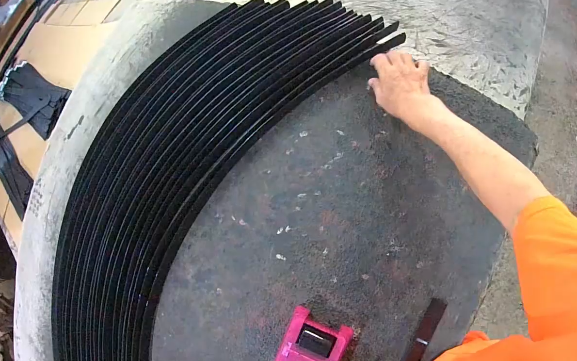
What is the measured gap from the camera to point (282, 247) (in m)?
0.48

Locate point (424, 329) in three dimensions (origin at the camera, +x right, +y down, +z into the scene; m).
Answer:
(0.208, 0.239, 0.397)

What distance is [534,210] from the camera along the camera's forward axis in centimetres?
22.8

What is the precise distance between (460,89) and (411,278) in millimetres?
370

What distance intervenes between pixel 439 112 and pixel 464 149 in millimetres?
78

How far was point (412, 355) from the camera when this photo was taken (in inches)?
15.29

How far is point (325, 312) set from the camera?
43.9 cm

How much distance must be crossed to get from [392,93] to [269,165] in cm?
23.5

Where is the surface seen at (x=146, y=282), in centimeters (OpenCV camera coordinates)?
(-28.1, 17.0, 49.8)

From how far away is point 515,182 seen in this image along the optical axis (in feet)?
0.88

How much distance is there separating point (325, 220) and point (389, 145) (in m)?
0.17

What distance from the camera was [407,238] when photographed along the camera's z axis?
0.44 m

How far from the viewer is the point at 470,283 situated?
1.304 ft

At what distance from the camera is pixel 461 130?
343mm

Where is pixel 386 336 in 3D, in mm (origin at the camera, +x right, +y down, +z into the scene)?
(145, 247, 408)

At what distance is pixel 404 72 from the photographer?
43.8cm

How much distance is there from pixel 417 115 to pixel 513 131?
0.23 m
